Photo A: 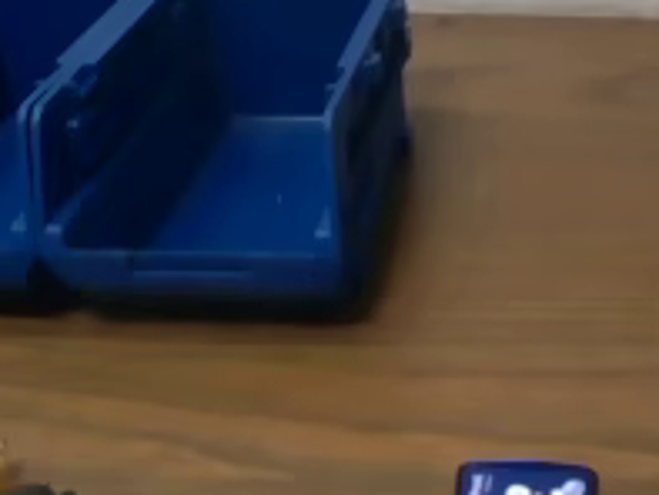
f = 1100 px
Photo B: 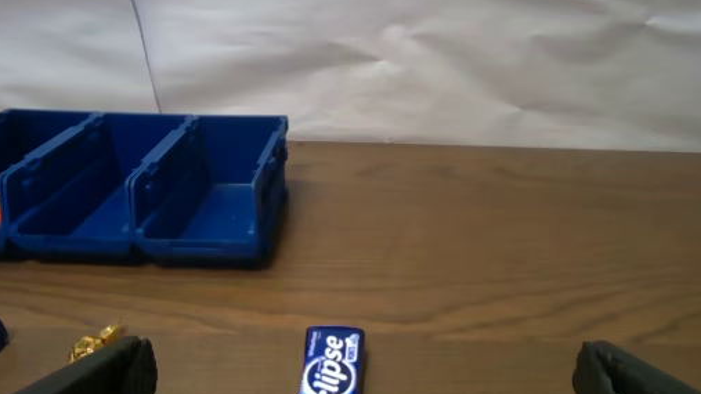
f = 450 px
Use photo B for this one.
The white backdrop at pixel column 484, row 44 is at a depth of 21.1 in.
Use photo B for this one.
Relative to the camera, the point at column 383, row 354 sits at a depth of 12.0 in.
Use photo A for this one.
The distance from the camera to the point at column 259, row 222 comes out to 17.6 in.
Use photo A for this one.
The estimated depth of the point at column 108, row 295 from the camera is 15.7 in.
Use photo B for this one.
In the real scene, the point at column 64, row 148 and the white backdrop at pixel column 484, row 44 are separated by 17.9 in, point to point.
